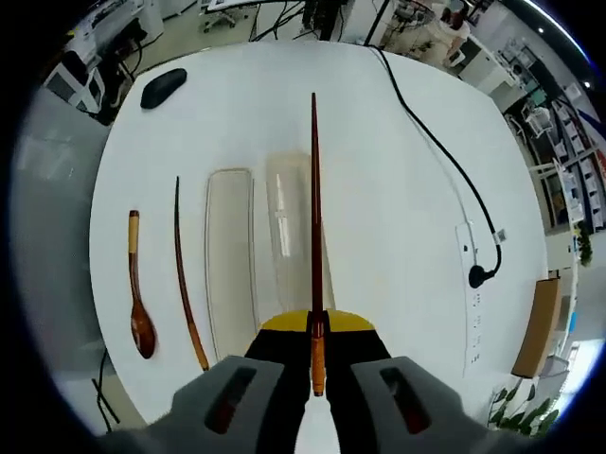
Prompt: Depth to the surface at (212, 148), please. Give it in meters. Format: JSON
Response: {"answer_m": 0.226}

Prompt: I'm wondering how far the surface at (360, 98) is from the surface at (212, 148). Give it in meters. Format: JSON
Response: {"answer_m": 0.251}

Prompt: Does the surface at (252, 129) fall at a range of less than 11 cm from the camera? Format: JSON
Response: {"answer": false}

